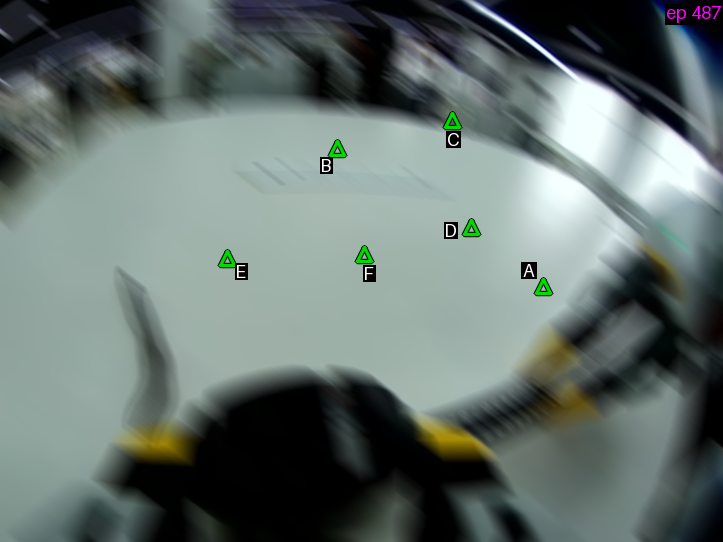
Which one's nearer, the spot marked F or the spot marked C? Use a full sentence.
Between the spot marked C and the spot marked F, the nearer to the camera turns out to be the spot marked F.

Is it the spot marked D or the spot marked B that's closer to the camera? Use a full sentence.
Between the spot marked D and the spot marked B, the lens is nearest to the spot marked D.

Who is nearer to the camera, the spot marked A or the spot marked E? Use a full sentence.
Of the two, the spot marked A and the spot marked E, the one nearest the camera is the spot marked E.

